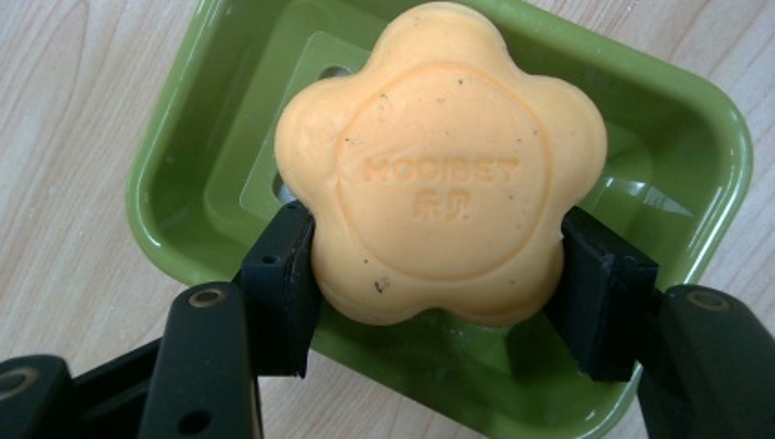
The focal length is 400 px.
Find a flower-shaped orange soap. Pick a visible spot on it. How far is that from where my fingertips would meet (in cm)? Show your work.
Where the fingertips would meet: pixel (421, 246), depth: about 11.4 cm
Flower-shaped orange soap: pixel (439, 149), depth: about 6.1 cm
Forward = object depth - fingertip depth = 6.1 - 11.4 = -5.3 cm
Right of the fingertips: about -0.2 cm
Down from the fingertips: about -1.8 cm
Total distance = sqrt(forward^2 + right^2 + down^2) = sqrt((-5.3)^2 + (-0.2)^2 + (-1.8)^2) = 5.6 cm
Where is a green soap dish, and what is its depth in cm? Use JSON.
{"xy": [496, 377], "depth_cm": 10.1}
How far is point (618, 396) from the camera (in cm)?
8.7
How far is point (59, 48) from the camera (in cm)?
13.0
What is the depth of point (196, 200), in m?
0.107
